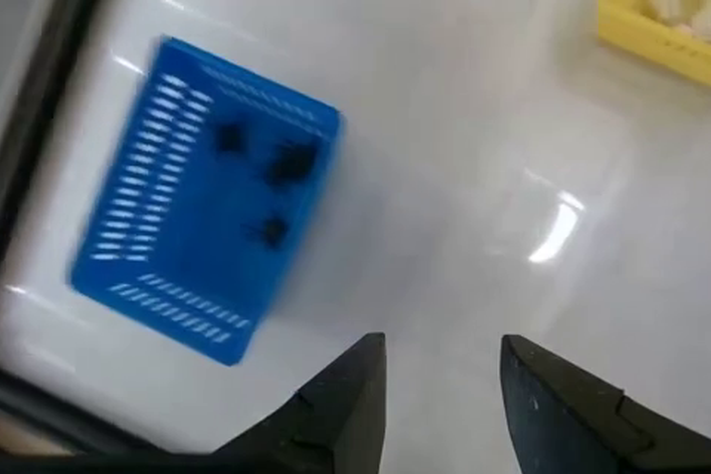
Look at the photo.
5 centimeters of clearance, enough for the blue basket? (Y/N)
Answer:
N
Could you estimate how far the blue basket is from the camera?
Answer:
It's roughly 31.2 centimeters from the lens.
